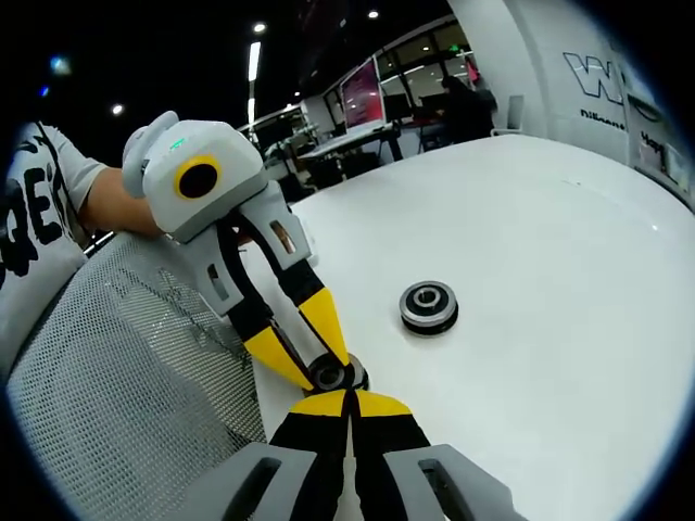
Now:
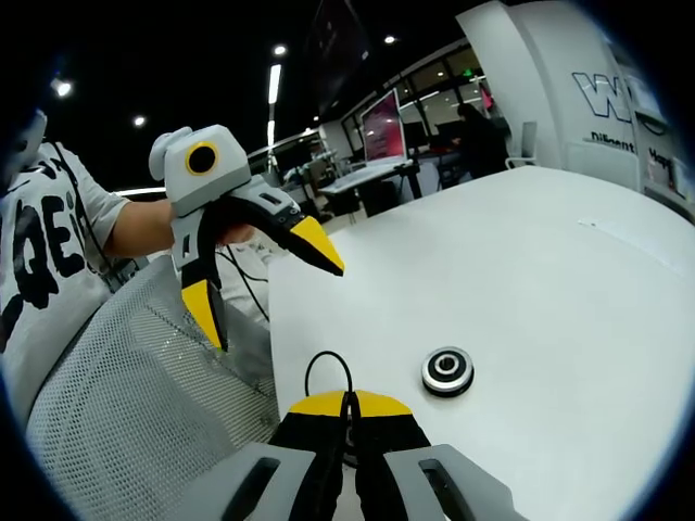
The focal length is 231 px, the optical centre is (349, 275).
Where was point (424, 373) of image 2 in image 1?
[402, 308]
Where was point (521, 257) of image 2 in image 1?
[502, 207]
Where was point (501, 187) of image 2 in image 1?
[484, 150]
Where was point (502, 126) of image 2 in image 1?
[487, 98]
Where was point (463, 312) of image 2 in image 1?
[442, 253]
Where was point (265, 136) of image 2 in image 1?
[245, 114]
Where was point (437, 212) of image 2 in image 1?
[418, 172]
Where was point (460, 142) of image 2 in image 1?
[444, 113]
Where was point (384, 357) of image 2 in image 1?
[362, 299]
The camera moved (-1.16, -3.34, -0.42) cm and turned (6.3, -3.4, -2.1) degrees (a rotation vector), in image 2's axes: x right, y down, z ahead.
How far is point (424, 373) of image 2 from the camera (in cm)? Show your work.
In image 1: (402, 308)
Lens distortion: too large to triangulate
Depth ~ 16.2 cm
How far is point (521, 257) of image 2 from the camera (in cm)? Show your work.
In image 1: (502, 207)
Lens distortion: too large to triangulate
Depth ~ 25.4 cm
